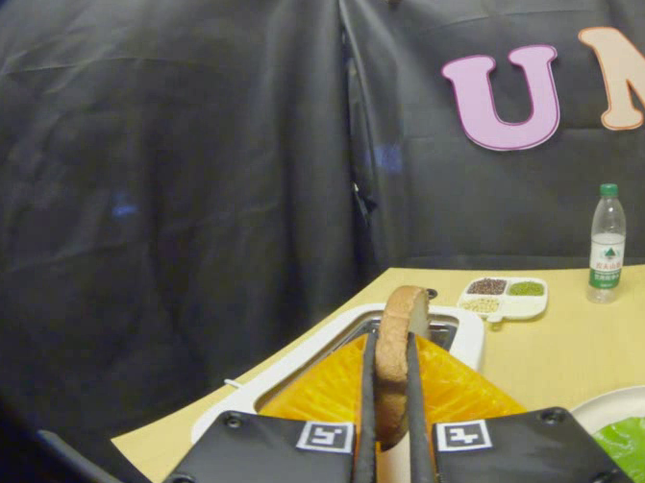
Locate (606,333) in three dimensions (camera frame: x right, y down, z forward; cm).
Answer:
(40.1, 17.6, 30.6)

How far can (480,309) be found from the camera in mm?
475

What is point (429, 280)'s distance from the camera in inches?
26.64

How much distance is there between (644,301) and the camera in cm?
32.8

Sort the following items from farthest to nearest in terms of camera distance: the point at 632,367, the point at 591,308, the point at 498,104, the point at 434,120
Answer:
the point at 434,120, the point at 498,104, the point at 591,308, the point at 632,367

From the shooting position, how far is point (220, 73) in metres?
0.617

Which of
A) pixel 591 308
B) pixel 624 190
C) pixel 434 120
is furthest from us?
pixel 434 120

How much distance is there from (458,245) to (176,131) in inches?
31.06

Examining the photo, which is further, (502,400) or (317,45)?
(317,45)

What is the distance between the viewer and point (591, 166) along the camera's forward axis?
536mm

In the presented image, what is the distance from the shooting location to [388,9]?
0.747 m

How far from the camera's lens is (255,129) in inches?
27.49

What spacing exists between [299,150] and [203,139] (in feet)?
0.862

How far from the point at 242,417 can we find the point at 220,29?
86.0 centimetres

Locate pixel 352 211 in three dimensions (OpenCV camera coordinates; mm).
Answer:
(83, -97, 890)

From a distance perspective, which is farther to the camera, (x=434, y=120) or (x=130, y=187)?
(x=434, y=120)

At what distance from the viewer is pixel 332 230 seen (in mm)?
846

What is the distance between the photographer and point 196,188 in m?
0.630

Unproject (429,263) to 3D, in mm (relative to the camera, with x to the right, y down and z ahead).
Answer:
(310, 78, 887)

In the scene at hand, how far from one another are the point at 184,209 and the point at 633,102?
1.081 metres

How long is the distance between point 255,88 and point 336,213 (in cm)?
43.4

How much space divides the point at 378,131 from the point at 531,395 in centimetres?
83.2

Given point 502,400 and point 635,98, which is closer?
point 502,400
